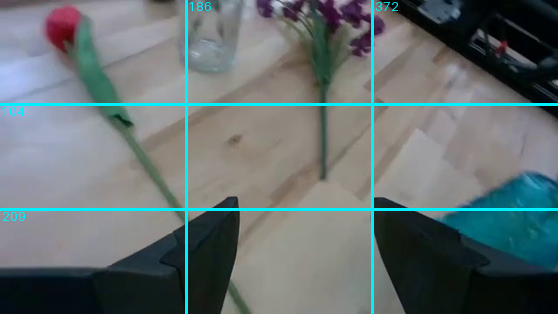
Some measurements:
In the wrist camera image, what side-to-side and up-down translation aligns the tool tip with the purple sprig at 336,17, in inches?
right by 2.6 inches, up by 4.3 inches
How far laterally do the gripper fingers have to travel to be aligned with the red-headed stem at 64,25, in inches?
left by 8.0 inches
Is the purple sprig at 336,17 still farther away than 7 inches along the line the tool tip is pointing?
yes
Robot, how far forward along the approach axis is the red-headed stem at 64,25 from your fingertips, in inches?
7.0 inches
